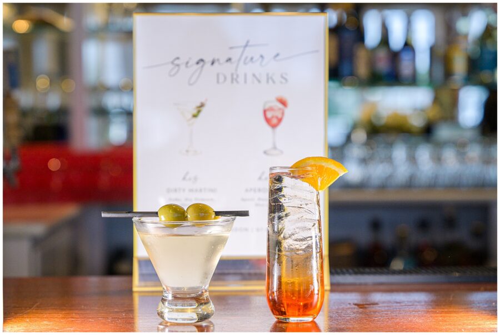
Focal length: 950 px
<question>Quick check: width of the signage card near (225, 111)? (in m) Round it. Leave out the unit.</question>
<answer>0.23</answer>
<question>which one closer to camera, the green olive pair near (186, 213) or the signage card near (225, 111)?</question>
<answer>green olive pair</answer>
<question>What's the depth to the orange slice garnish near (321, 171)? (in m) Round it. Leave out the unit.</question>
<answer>0.94</answer>
